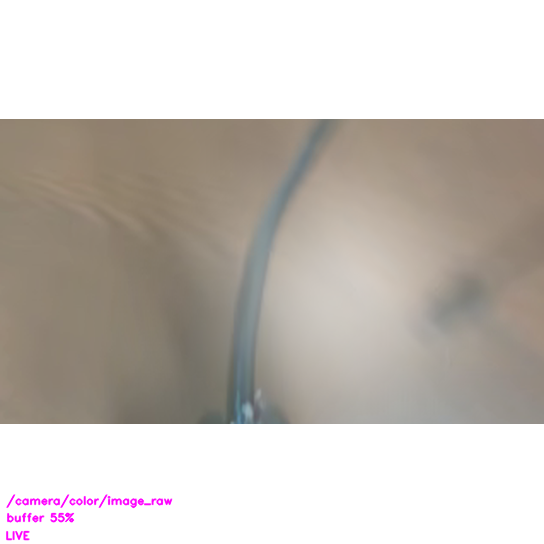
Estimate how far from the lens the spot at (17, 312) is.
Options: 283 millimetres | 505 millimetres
505 millimetres
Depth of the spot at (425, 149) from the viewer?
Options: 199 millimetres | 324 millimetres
324 millimetres
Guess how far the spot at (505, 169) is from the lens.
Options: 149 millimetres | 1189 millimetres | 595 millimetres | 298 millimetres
298 millimetres
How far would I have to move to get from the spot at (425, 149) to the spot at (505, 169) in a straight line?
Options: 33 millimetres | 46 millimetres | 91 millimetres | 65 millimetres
46 millimetres
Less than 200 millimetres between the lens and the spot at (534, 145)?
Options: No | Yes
No
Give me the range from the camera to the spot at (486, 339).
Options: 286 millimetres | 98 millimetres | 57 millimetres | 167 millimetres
286 millimetres
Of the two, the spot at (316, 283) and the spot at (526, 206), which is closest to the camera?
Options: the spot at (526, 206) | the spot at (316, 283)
the spot at (526, 206)
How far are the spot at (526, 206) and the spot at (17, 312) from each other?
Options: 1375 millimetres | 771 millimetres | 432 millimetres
432 millimetres
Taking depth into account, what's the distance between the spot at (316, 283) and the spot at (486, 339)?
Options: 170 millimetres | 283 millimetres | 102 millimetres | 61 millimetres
102 millimetres
